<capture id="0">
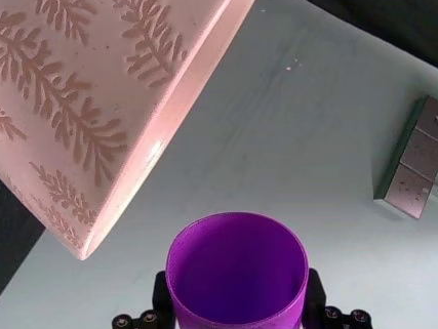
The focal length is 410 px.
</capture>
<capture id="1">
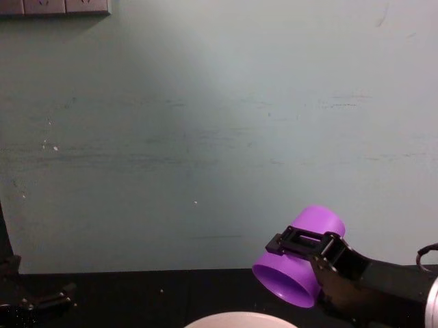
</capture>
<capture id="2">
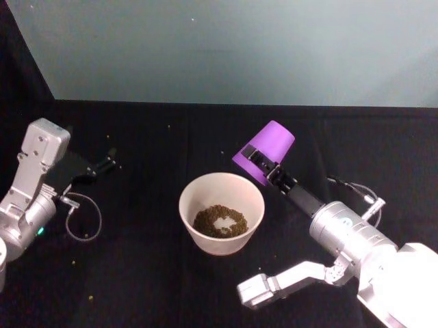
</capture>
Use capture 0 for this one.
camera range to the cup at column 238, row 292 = 6.9 inches
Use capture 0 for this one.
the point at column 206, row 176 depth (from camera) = 31.3 inches
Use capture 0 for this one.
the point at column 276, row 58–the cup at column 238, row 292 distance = 29.6 inches
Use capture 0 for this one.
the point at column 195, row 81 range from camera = 8.1 inches
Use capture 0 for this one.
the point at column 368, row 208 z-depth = 33.5 inches
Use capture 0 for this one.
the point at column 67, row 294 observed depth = 28.4 inches
